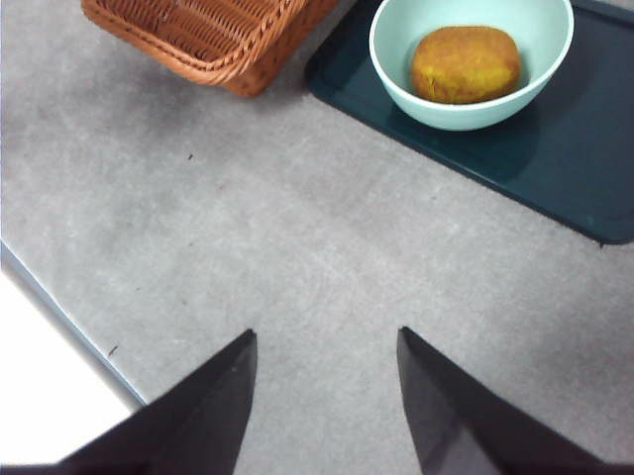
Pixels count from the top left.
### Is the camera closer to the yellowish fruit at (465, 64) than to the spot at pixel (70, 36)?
yep

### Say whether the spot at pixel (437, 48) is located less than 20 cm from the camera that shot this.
nope

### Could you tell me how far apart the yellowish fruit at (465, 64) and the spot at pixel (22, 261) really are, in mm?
368

